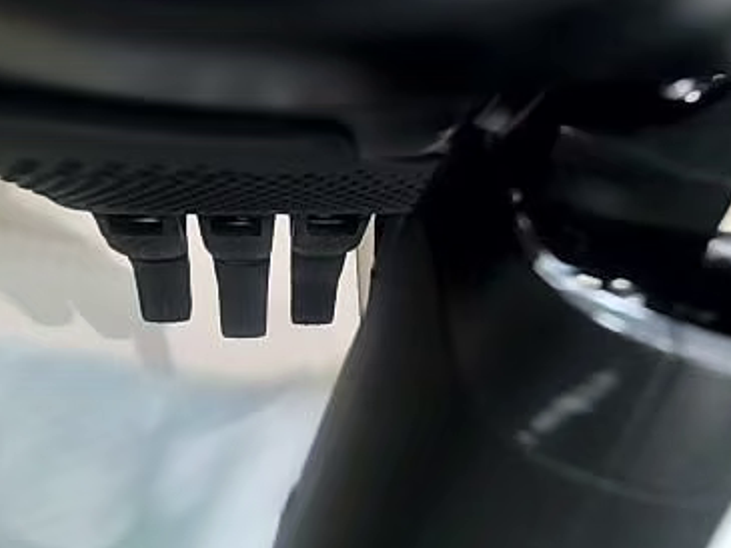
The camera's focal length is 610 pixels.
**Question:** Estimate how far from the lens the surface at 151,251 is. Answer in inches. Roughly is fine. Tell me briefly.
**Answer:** The surface at 151,251 has a depth from the camera of 5 inches.

